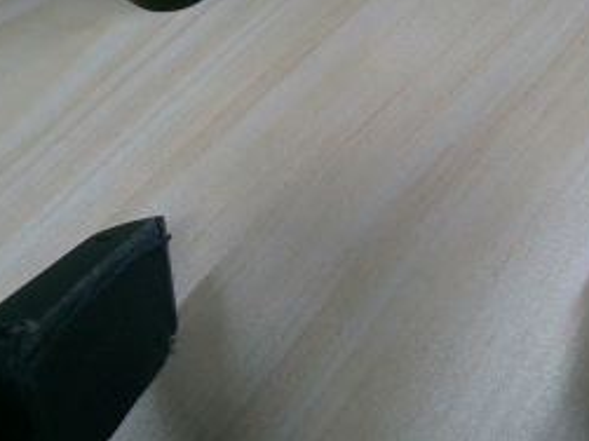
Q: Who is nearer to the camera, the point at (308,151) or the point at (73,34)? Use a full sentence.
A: In the depth comparison of the point at (308,151) and the point at (73,34), the closer one is the point at (308,151).
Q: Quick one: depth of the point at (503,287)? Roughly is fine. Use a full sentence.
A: The distance between the lens and the point at (503,287) is 101 mm.
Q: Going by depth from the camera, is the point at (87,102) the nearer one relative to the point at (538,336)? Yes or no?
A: no
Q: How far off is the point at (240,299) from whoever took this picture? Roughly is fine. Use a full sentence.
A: Along the camera's viewing axis, the point at (240,299) is 108 mm out.
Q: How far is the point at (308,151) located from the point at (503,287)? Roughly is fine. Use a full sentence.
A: The point at (308,151) and the point at (503,287) are 54 mm apart.
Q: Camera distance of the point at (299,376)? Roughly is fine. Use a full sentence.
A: Judging by eye, the point at (299,376) is 100 mm from the camera.
